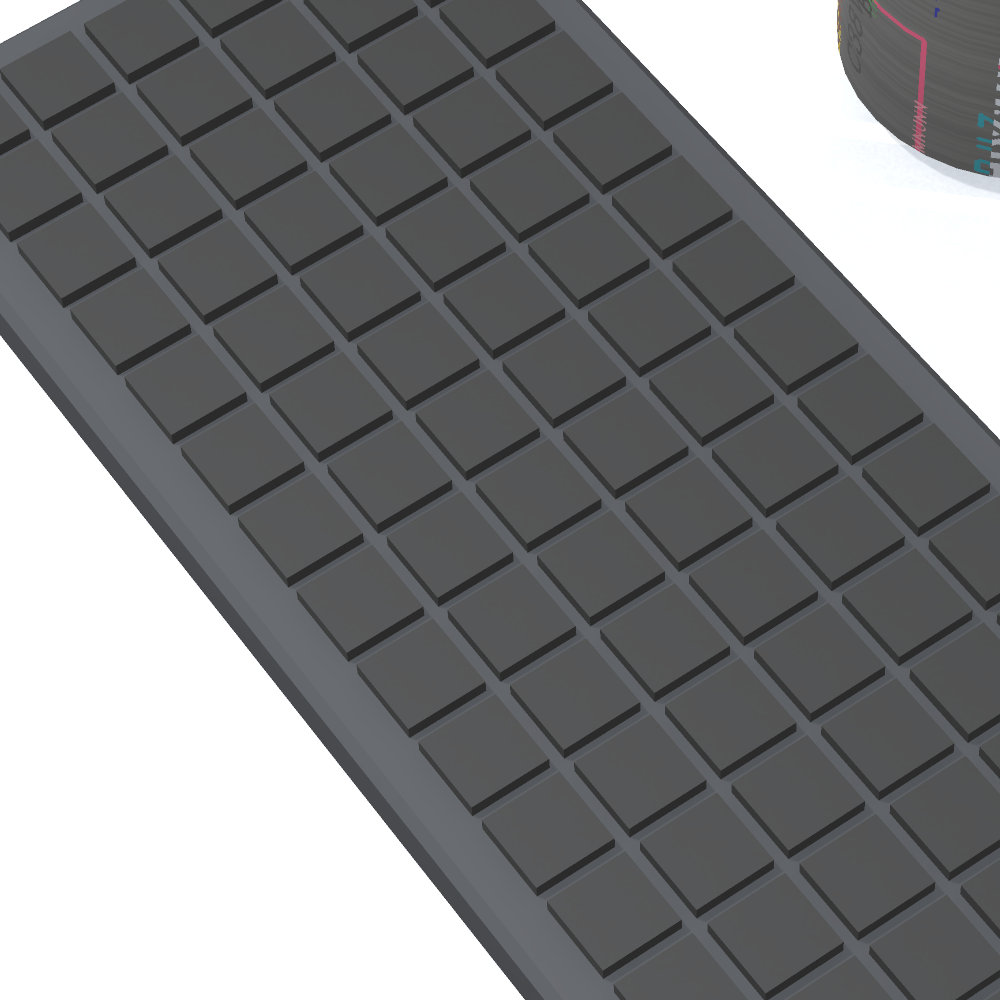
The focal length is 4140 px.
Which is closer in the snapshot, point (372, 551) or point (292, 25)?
point (372, 551)

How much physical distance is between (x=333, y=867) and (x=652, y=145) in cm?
15.5

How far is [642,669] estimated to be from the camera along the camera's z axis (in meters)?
0.71

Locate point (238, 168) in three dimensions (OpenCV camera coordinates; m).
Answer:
(-0.049, -0.062, 0.775)

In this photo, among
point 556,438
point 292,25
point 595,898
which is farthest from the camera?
point 292,25

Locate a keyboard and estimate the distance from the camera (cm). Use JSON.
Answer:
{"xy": [533, 479], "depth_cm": 73.2}

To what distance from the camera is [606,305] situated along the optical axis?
753mm

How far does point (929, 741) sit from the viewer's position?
0.70 m

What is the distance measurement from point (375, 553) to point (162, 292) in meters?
0.07

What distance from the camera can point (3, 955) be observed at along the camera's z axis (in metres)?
0.70

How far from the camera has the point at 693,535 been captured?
0.72 m

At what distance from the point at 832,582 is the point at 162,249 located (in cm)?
14.4

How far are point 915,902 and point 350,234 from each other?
0.561ft

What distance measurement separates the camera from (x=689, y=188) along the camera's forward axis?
0.77m

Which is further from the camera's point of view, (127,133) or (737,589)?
(127,133)

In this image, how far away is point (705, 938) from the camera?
0.68m

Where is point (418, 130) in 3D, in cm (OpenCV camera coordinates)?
(-1.5, -7.0, 78.1)

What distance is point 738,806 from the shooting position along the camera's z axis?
0.70 metres
